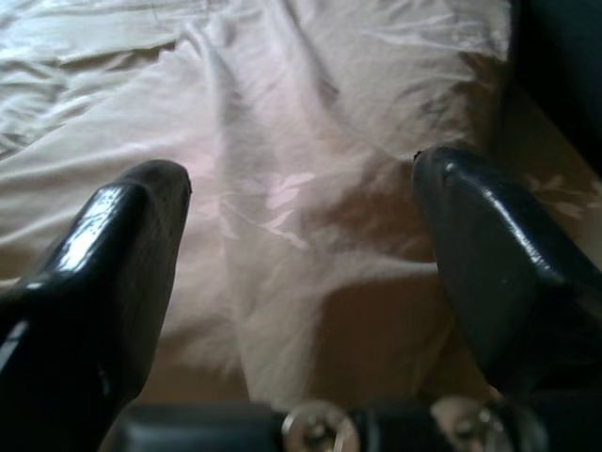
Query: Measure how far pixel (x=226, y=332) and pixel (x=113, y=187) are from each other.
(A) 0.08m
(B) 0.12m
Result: (B)
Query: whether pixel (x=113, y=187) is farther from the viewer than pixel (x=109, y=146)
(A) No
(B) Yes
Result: (A)
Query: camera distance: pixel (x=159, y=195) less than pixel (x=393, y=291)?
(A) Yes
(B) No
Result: (A)
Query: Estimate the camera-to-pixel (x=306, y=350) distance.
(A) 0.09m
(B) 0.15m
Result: (B)
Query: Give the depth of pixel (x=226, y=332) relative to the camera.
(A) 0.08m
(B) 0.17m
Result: (B)
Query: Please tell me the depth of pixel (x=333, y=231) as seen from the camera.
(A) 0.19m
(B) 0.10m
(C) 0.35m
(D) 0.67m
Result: (A)
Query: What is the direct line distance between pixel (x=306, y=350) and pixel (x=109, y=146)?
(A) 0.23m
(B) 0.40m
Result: (A)
